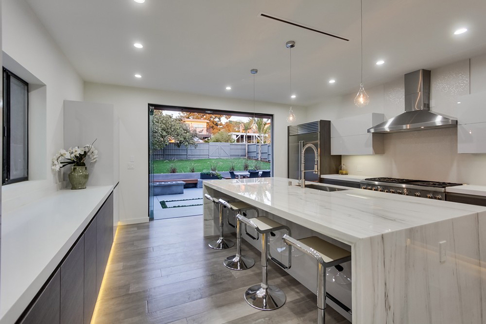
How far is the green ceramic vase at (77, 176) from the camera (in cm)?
295.7
